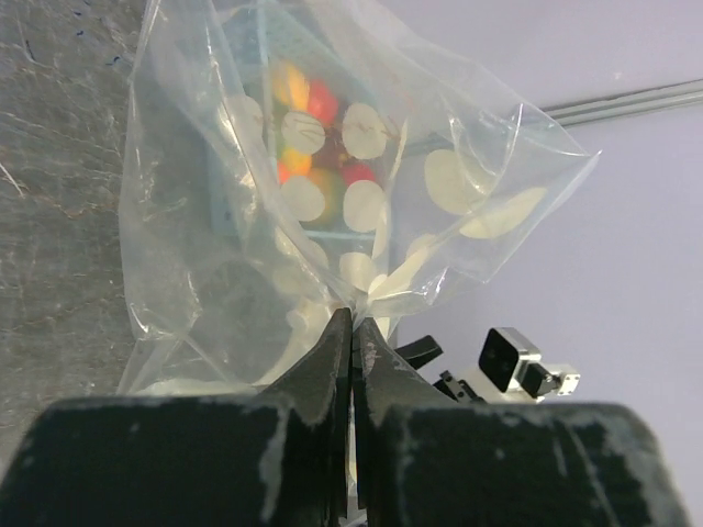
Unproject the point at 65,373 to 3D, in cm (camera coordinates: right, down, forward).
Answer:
(-18.3, 6.9, 26.5)

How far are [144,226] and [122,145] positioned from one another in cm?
6.2

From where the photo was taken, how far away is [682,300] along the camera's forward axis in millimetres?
733

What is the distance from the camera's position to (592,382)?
0.752 meters

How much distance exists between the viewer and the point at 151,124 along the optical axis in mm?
339

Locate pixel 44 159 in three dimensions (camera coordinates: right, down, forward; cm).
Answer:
(-19.7, -6.5, 26.5)

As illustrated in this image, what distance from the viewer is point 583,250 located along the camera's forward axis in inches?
31.90

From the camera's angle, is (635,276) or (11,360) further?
(635,276)

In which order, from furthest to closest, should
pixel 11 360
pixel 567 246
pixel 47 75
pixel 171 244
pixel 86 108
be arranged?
pixel 567 246
pixel 171 244
pixel 86 108
pixel 47 75
pixel 11 360

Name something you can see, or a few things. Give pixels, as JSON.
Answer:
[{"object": "bag", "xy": [311, 104]}]

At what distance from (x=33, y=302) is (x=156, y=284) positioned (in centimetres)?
8.6

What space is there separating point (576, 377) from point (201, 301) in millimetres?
300

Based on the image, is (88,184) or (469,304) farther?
(469,304)

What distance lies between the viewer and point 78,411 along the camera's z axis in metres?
0.034

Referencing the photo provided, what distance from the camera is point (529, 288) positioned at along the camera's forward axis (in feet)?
2.720

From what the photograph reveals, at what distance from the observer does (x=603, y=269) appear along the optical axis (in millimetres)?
789

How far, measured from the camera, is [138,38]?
0.339 m

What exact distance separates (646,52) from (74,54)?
856 millimetres
